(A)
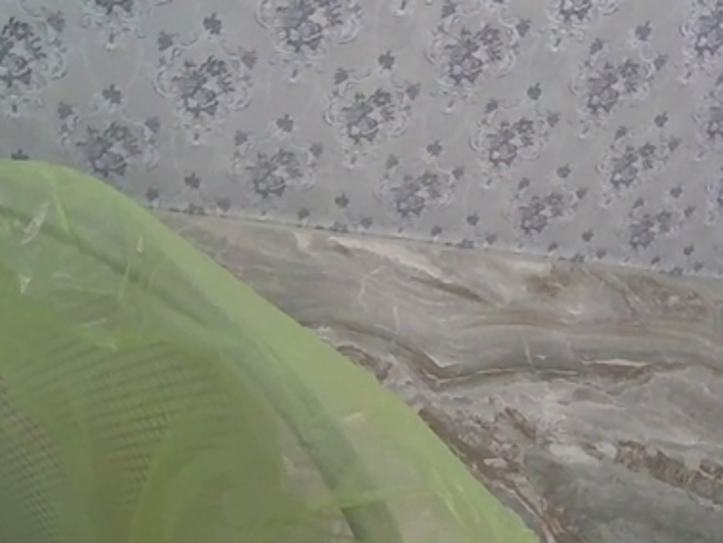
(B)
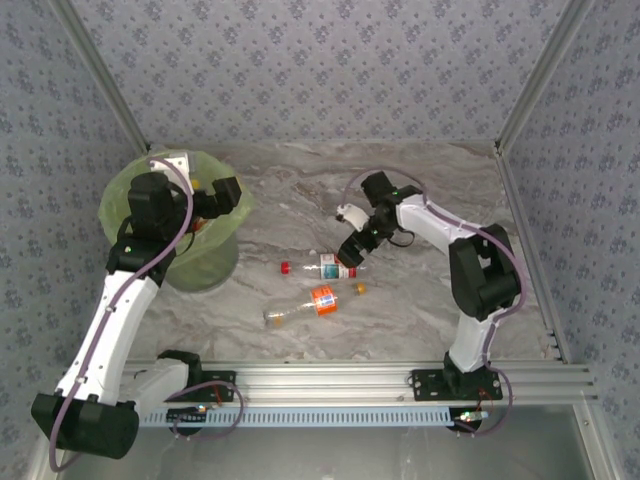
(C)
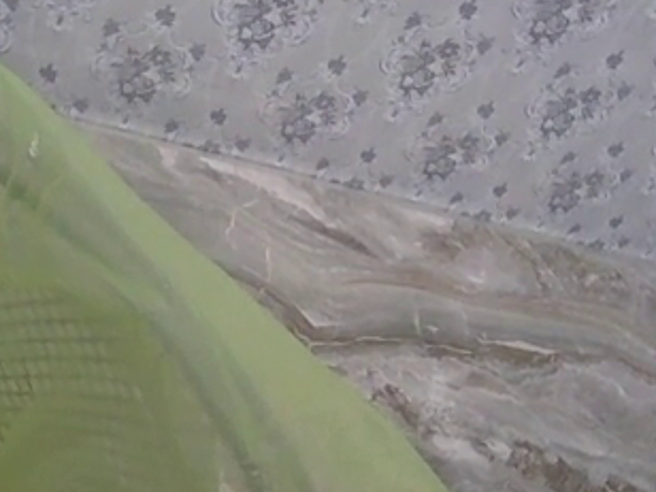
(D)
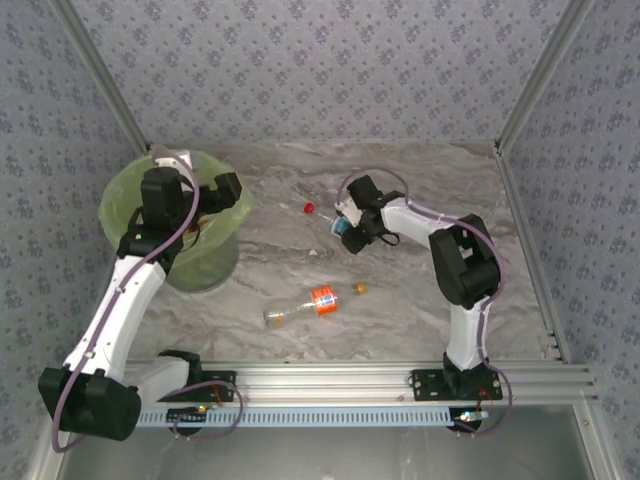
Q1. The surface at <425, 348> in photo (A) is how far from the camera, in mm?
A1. 552

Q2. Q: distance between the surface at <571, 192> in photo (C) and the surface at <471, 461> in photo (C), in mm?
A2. 268

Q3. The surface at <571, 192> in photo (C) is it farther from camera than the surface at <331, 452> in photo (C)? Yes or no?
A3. Yes.

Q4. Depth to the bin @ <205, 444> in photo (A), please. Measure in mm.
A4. 164

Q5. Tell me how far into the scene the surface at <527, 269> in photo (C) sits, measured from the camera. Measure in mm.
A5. 649

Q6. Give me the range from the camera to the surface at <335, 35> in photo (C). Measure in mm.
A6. 538

